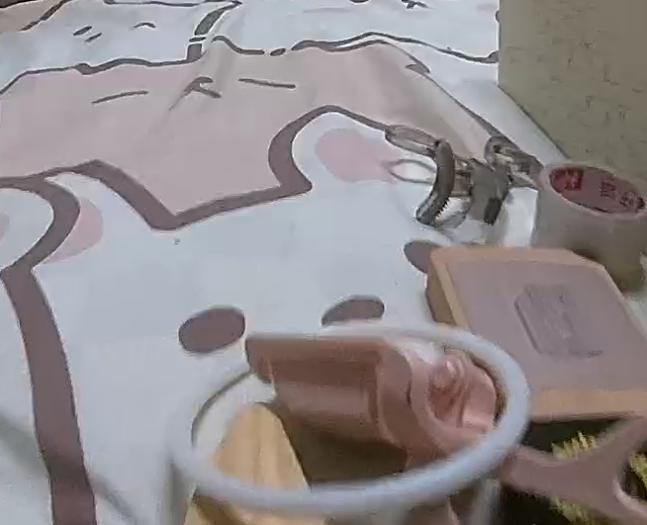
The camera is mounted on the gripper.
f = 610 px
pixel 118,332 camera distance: 17cm
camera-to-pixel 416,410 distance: 11cm
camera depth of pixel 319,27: 48cm
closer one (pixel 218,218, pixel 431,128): pixel 218,218
